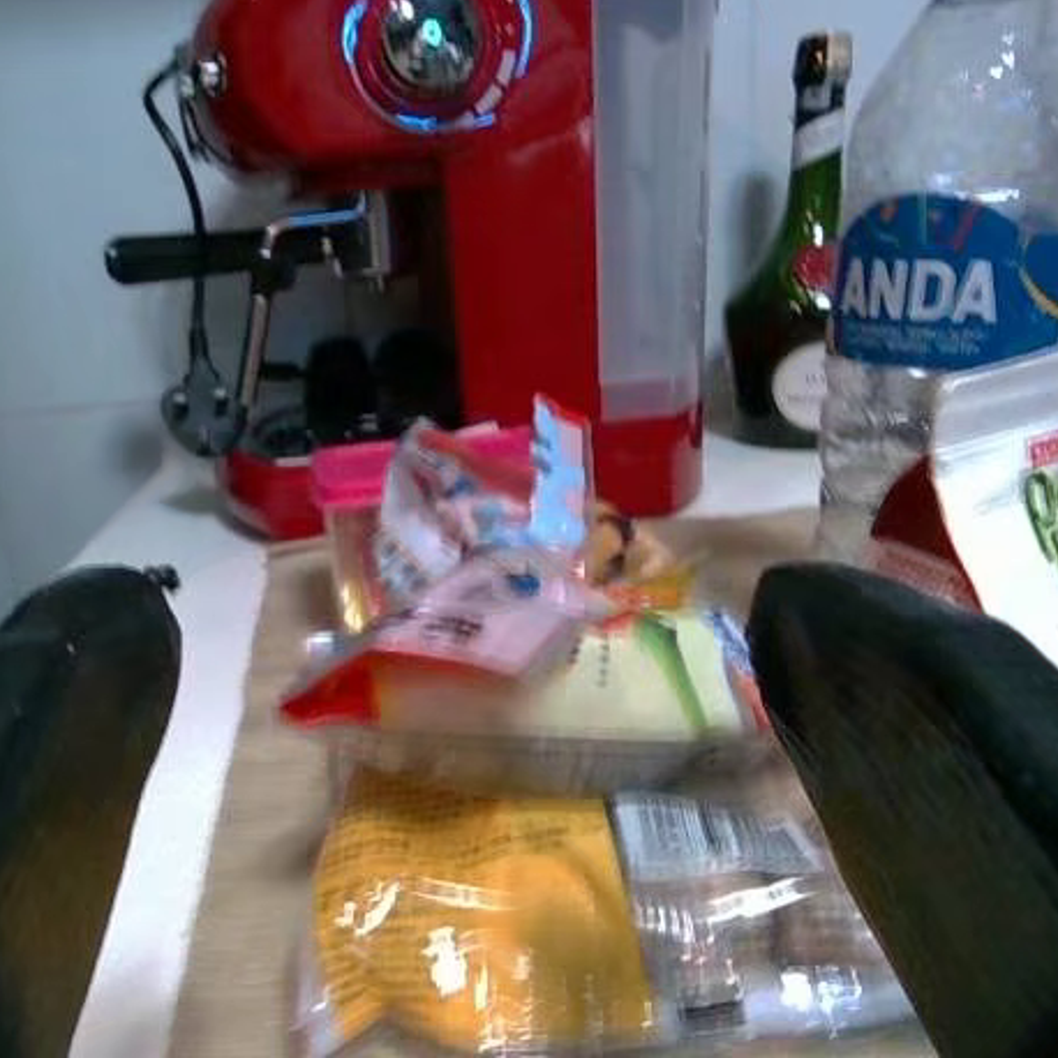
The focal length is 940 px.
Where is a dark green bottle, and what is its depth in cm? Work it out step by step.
Pixel: (791, 250)
Opposite edges: (763, 442), (809, 36)
Size in the image = √((809 − 763)² + (442 − 36)²) = 409 px
True size ≈ 22.7 cm
Depth = focal length × true size ÷ size in the image = 940 × 22.7 ÷ 409 = 52.2 cm
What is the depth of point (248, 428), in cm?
52.4
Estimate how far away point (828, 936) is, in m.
0.162
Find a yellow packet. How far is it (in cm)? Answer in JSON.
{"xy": [488, 932], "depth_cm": 16.5}
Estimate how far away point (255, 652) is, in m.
0.344
